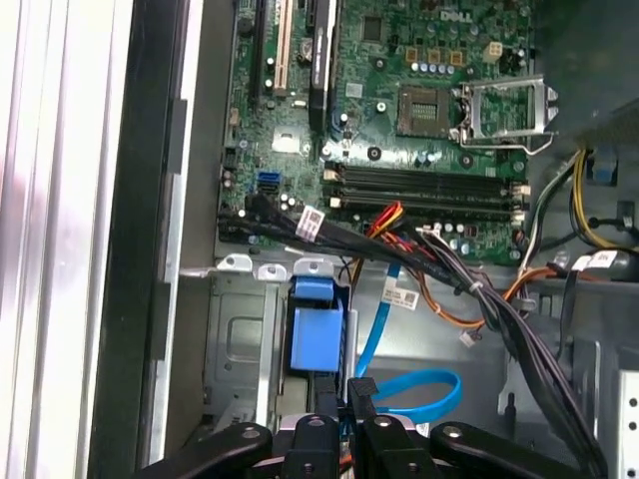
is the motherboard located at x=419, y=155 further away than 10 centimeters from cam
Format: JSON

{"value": true}

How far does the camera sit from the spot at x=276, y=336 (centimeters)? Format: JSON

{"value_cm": 17.4}

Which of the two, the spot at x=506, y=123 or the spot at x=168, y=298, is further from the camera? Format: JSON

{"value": "spot at x=506, y=123"}

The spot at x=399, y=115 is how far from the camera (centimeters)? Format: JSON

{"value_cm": 31.8}

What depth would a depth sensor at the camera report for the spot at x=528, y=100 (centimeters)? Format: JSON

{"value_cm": 31.9}

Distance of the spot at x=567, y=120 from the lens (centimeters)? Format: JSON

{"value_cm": 28.0}

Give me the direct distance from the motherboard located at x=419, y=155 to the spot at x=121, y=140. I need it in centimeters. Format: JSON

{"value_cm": 22.6}

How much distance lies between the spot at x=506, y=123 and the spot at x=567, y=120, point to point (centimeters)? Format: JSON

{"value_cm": 4.8}

